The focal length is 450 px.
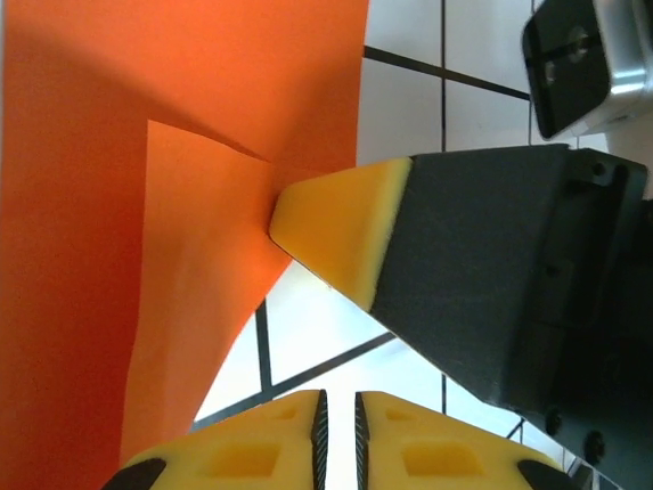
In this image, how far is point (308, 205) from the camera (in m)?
0.113

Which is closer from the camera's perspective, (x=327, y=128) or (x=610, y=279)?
(x=610, y=279)

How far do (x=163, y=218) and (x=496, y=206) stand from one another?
7.3 cm

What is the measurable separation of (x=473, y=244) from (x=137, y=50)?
0.082 metres

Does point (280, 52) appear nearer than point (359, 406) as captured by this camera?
No

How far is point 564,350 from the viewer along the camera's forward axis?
10.5 cm

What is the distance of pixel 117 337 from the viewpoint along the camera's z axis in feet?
0.315

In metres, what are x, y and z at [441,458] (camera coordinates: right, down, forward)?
(0.019, 0.035, 0.072)

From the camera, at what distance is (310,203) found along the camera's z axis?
11.2cm

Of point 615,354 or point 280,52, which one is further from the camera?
point 280,52

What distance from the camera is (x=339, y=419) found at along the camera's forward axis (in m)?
0.151

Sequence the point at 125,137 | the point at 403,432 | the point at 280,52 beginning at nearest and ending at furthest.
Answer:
the point at 403,432 → the point at 125,137 → the point at 280,52

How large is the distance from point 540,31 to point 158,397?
155mm

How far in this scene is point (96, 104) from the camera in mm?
89

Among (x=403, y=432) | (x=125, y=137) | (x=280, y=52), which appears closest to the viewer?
(x=403, y=432)

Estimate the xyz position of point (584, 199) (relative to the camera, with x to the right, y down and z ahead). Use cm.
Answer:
(6.1, -1.1, 10.5)

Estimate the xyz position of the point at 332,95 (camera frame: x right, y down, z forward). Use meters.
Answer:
(0.002, -0.046, 0.137)

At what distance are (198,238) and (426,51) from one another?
0.120 metres

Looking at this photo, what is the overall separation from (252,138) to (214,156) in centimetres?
1.3

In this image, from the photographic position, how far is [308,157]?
0.132 m

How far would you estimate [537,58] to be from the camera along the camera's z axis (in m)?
0.147

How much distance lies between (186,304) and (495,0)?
0.668 ft

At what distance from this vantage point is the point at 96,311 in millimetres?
92
